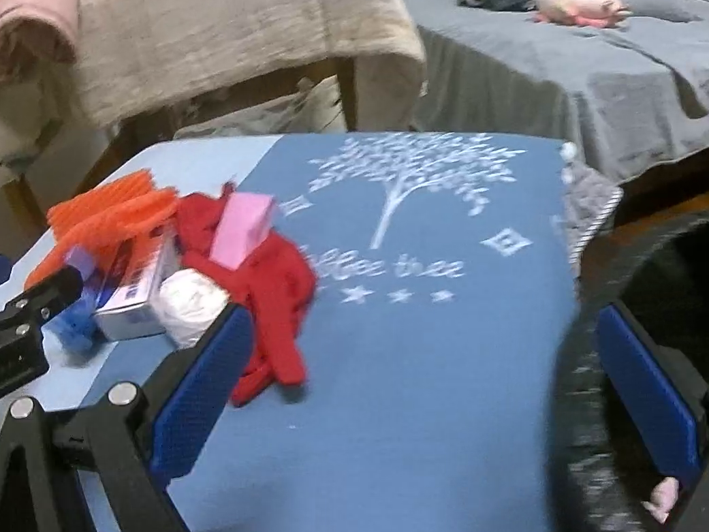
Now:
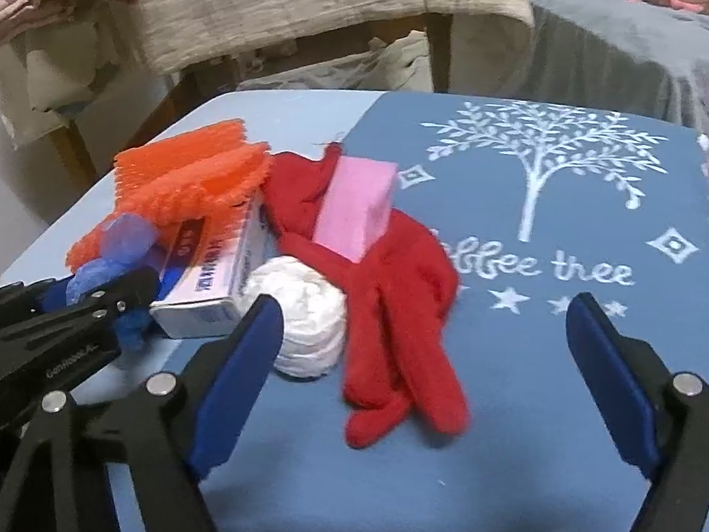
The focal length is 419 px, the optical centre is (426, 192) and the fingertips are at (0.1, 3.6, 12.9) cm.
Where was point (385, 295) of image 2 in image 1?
[253, 293]
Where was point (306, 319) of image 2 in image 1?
[198, 311]
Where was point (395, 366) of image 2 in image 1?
[260, 344]
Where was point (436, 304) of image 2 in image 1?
[292, 299]
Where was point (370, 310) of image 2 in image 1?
[243, 303]
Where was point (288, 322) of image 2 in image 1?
[185, 313]
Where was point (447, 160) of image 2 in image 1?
[325, 189]
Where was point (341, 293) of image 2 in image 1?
[226, 293]
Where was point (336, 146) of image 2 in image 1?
[229, 185]
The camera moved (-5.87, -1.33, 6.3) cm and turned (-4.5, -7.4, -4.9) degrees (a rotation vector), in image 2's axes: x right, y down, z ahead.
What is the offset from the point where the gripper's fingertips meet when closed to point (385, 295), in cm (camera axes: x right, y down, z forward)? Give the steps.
In image 1: (253, 293)
Lens distortion: too large to triangulate
Depth by eye ≈ 18.2 cm
Right of the camera = (x - centre x) · depth / focal length = (385 - 426) · 18.2 / 419 = -1.8 cm
Down from the camera = (y - centre y) · depth / focal length = (295 - 192) · 18.2 / 419 = 4.5 cm
From the fingertips = (right, down, depth) - fingertips = (-1.8, 4.5, 18.2) - (0.1, 3.6, 12.9) = (-1.9, 0.9, 5.3) cm
Between the fingers? no
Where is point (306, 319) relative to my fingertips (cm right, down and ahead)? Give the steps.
In image 1: (198, 311)
Lens distortion: too large to triangulate
Depth by eye ≈ 17.3 cm
Right of the camera ≈ -5.3 cm
Down from the camera ≈ 5.6 cm
From the fingertips = (right, down, depth) - fingertips = (-5.3, 5.6, 17.3) - (0.1, 3.6, 12.9) = (-5.4, 2.0, 4.4) cm
Between the fingers? no
